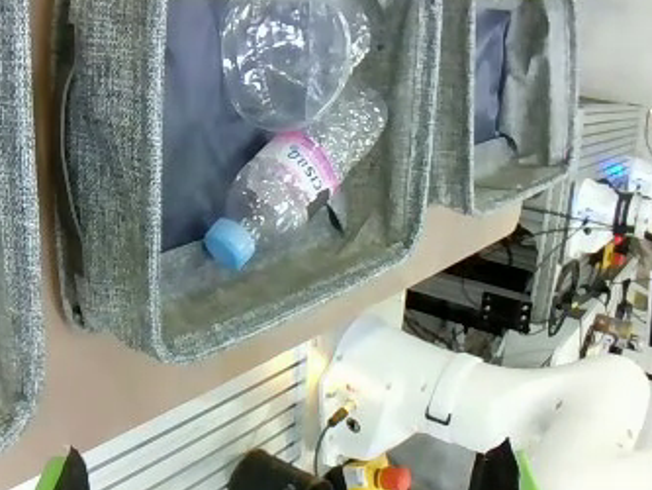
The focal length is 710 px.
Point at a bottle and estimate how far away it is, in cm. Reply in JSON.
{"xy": [292, 175], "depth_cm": 45.1}
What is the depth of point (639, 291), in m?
2.30
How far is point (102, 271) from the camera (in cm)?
35.4
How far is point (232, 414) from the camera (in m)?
0.80
